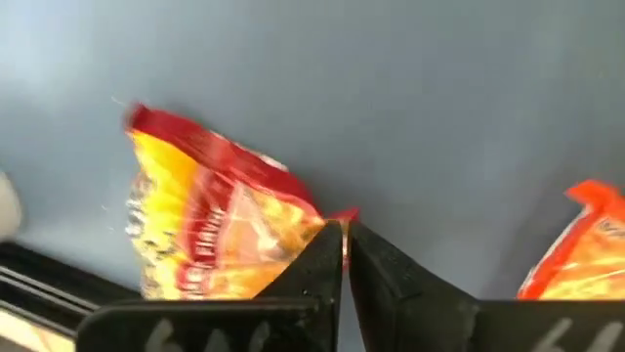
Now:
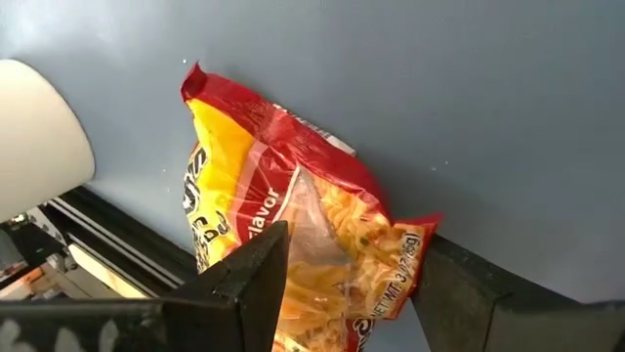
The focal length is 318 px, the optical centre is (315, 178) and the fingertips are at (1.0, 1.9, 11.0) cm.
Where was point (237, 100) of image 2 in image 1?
[181, 131]
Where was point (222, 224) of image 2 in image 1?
[171, 244]
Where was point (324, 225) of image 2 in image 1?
[267, 232]
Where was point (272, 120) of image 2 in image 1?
[214, 147]
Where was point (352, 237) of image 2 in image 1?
[294, 238]
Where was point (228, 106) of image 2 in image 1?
[172, 137]
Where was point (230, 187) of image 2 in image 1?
[179, 209]
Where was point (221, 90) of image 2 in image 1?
[165, 124]
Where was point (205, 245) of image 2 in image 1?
[154, 267]
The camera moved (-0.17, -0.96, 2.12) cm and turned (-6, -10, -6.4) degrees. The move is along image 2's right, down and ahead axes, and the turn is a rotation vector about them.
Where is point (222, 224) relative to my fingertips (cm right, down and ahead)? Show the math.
In image 1: (171, 244)
Lens distortion: small
Corrected for the turn = (171, 244) rotated by (6, 10, 6.4) degrees = (231, 195)
Shift in y = 195 - 224 = -29 px
Pixels from centre = 195 - 178 = 17 px
Depth = (focal length * move down - pixels from centre * move ahead) / shift = (318 * (-0.96) - 17 * 2.12) / (-29) = (-305.28 - 36.04) / (-29) = -341.32 / (-29) = 11.8 cm
Right of the camera = (x - centre x) * depth / focal length = (222 - 315) * 11.8 / 318 = -3.5 cm
Down from the camera = (y - centre y) * depth / focal length = (224 - 178) * 11.8 / 318 = 1.7 cm
Offset = (right, down, depth) - fingertips = (-3.5, 1.7, 11.8) - (1.0, 1.9, 11.0) = (-4.5, -0.2, 0.8) cm
If I closed now, would that point be between the fingertips? maybe
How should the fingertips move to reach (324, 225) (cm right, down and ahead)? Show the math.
In image 1: (267, 232)
Lens distortion: small
Corrected for the turn = (267, 232) rotated by (6, 10, 6.4) degrees = (319, 195)
Shift in y = 195 - 225 = -30 px
Pixels from centre = 195 - 178 = 17 px
Depth = (focal length * move down - pixels from centre * move ahead) / shift = (318 * (-0.96) - 17 * 2.12) / (-30) = (-305.28 - 36.04) / (-30) = -341.32 / (-30) = 11.4 cm
Right of the camera = (x - centre x) * depth / focal length = (324 - 315) * 11.4 / 318 = 0.3 cm
Down from the camera = (y - centre y) * depth / focal length = (225 - 178) * 11.4 / 318 = 1.7 cm
Offset = (right, down, depth) - fingertips = (0.3, 1.7, 11.4) - (1.0, 1.9, 11.0) = (-0.7, -0.2, 0.4) cm
If I closed now, would that point be between the fingertips? yes
